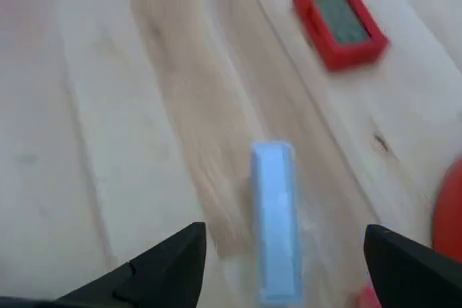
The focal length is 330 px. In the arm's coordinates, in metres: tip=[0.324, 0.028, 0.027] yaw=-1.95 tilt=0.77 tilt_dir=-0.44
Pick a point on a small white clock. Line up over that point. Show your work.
Small white clock: at (276, 222)
Going straight down, the gripper lands at: (285, 242)
Error right in the picture: about -0.004 m
Error up in the picture: about 0.007 m
Picture right, in the arm's axes = (cos(yaw), sin(yaw)) = (cos(-1.95), sin(-1.95)) = (-0.370, -0.929)
Picture up, in the arm's axes = (-sin(yaw), cos(yaw)) = (0.929, -0.370)
Move = error right * picture right + error up * picture up = -0.004 * (-0.370, -0.929) + 0.007 * (0.929, -0.370) = (0.008, 0.001) m
Target = tip + move = (0.324, 0.028) + (0.008, 0.001) = (0.332, 0.029) m
Distance to move = sqrt(0.008^2 + 0.001^2) = 0.008 m
Already lined up (within 0.02 m)? 0.008 < 0.02, so yes
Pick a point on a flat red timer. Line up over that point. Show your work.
Flat red timer: at (342, 29)
Going straight down, the gripper lands at: (285, 242)
Error right in the picture: about 0.040 m
Error up in the picture: about 0.130 m
Picture right, in the arm's axes = (cos(yaw), sin(yaw)) = (cos(-1.95), sin(-1.95)) = (-0.370, -0.929)
Picture up, in the arm's axes = (-sin(yaw), cos(yaw)) = (0.929, -0.370)
Move = error right * picture right + error up * picture up = 0.040 * (-0.370, -0.929) + 0.130 * (0.929, -0.370) = (0.106, -0.085) m
Target = tip + move = (0.324, 0.028) + (0.106, -0.085) = (0.430, -0.057) m
Distance to move = sqrt(0.106^2 + (-0.085)^2) = 0.136 m
Already lined up (within 0.02 m)? 0.136 >= 0.02, so no
